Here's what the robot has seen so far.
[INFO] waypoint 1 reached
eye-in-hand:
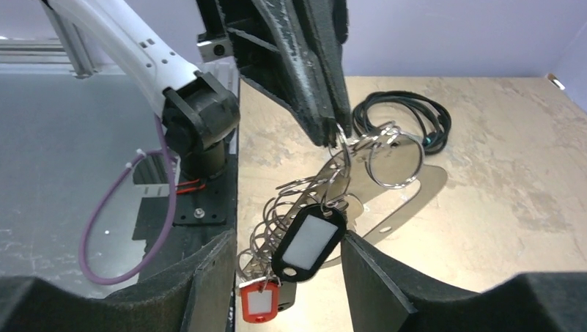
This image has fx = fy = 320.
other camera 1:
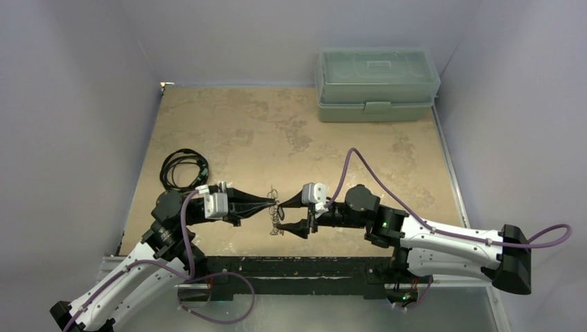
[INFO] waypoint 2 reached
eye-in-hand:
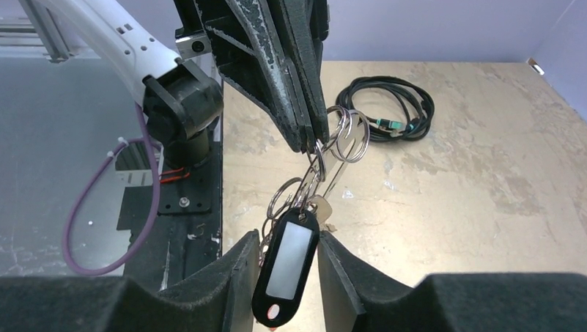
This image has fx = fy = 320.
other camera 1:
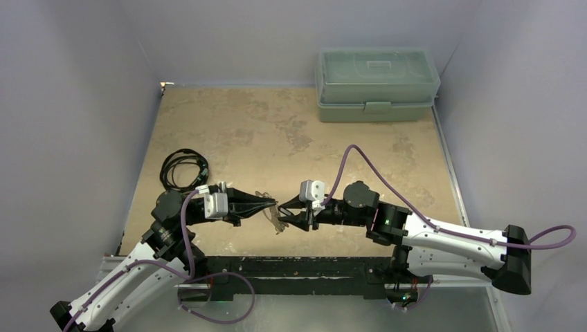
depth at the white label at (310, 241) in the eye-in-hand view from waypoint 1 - 130 millimeters
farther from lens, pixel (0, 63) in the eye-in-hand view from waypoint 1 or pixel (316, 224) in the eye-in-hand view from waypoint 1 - pixel (0, 63) in the eye-in-hand view from waypoint 1
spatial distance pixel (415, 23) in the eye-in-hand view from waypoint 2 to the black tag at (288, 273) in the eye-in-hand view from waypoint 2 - 692 millimeters
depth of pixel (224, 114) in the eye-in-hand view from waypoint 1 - 386 millimeters
